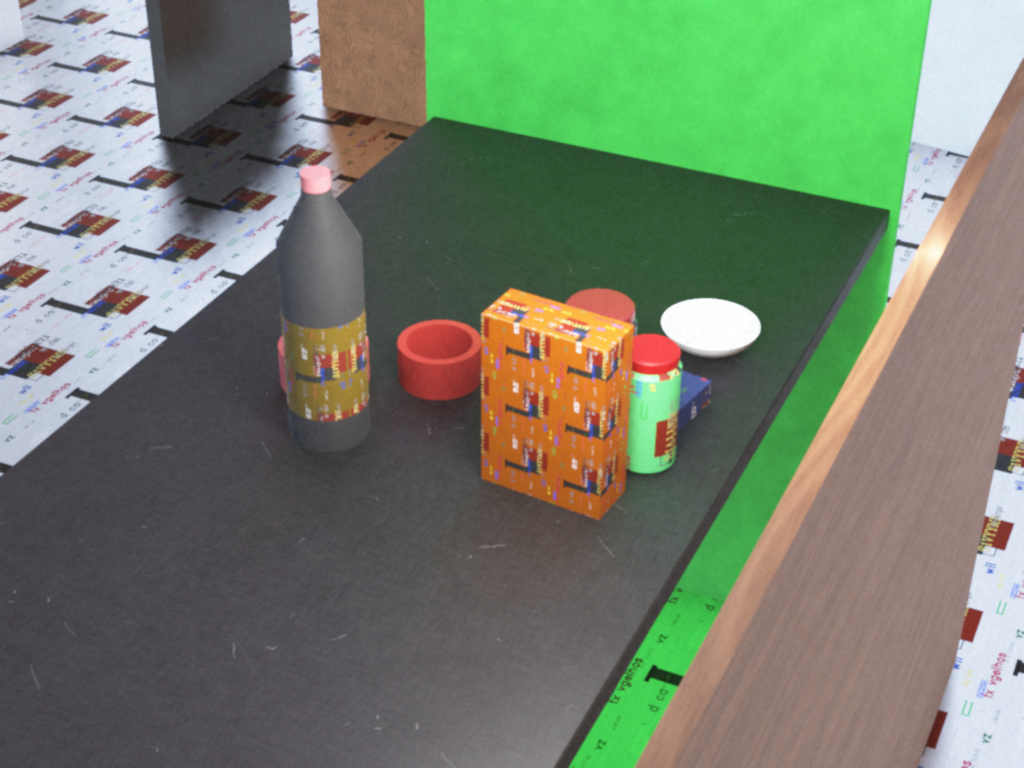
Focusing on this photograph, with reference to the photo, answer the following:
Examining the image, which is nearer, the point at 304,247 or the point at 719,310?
the point at 304,247

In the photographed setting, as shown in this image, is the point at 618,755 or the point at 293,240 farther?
the point at 618,755

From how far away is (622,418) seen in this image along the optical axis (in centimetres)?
172.7

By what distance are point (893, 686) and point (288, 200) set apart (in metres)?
2.398

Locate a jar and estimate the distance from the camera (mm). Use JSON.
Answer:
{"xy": [653, 404], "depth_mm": 1764}

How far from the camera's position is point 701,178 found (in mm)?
2406

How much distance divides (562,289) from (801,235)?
351 mm

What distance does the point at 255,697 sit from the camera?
5.029 ft

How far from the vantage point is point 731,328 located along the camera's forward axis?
6.743 ft

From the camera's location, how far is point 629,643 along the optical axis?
5.245 ft

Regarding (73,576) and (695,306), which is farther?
(695,306)

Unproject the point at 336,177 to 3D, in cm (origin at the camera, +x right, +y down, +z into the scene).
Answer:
(-41.7, -49.1, 408.7)

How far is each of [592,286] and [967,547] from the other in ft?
2.221

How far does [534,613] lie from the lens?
1.631 metres

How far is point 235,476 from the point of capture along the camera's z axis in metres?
1.809

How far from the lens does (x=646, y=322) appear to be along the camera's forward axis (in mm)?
2079

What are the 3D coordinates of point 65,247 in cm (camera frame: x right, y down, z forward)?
(-98.4, -30.1, 378.7)

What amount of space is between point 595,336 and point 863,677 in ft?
1.360
